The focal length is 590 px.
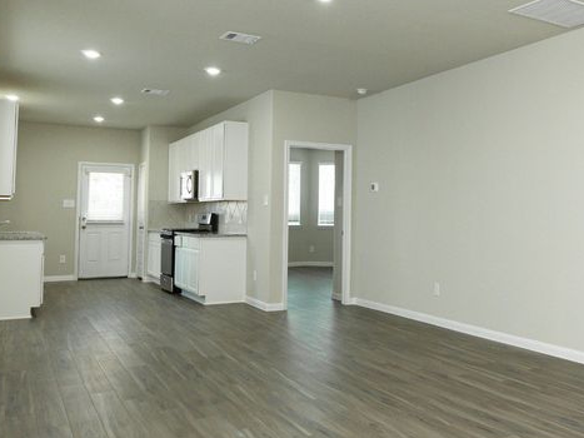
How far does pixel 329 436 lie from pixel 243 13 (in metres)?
3.24

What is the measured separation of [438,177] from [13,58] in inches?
171

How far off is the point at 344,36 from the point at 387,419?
3.30 m

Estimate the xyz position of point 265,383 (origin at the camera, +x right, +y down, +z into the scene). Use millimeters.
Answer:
(-153, 1116, 4043)

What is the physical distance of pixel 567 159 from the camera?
14.8ft

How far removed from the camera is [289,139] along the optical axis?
7403mm

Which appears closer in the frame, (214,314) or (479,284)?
(479,284)

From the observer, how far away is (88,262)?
36.5 feet

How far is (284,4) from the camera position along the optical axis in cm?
451

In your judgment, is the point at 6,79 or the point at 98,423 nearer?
the point at 98,423

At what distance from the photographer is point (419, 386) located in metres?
3.82

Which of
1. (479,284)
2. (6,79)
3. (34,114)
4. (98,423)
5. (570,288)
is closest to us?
(98,423)

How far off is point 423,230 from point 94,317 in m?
3.75

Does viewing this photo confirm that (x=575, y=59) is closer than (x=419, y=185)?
Yes

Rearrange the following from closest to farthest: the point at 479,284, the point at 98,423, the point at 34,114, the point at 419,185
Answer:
the point at 98,423 < the point at 479,284 < the point at 419,185 < the point at 34,114

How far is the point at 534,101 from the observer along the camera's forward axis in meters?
4.88

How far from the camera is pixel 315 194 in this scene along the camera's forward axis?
1339cm

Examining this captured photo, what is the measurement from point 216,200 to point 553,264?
513 centimetres

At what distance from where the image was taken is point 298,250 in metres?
13.3

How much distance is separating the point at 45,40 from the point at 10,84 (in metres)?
2.27

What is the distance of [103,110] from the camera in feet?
31.1

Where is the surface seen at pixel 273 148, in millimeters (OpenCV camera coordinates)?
(-159, -821, 7301)

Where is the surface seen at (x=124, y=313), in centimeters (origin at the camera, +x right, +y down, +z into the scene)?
(-184, 111, 728)
